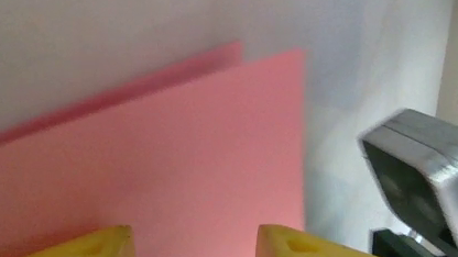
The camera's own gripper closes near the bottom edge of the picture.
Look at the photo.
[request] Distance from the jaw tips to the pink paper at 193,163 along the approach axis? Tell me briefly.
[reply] Approximately 4.0 cm.
